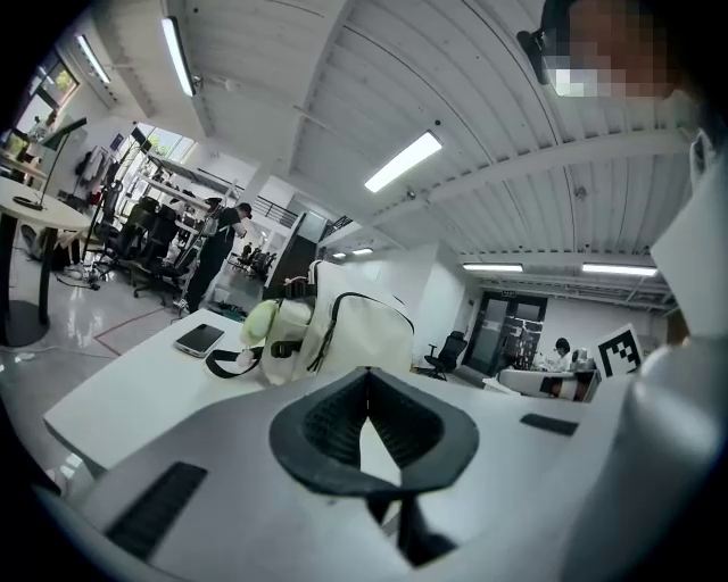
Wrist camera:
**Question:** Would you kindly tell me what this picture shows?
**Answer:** A wide-angle view from a gripper shows a white bag and a phone on a white table in a bright workshop-like office, with people, chairs and desks in the background.

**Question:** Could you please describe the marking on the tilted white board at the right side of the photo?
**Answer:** It has a black square marker with a blocky white pattern inside it.

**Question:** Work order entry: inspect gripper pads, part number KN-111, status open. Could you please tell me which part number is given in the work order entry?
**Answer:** The part number given is KN-111.

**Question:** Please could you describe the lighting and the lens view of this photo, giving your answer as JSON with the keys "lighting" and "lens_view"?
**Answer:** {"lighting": "bright indoor ceiling lights with some daylight from windows", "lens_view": "fisheye with dark rounded corners"}

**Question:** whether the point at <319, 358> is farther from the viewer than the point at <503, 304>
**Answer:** no

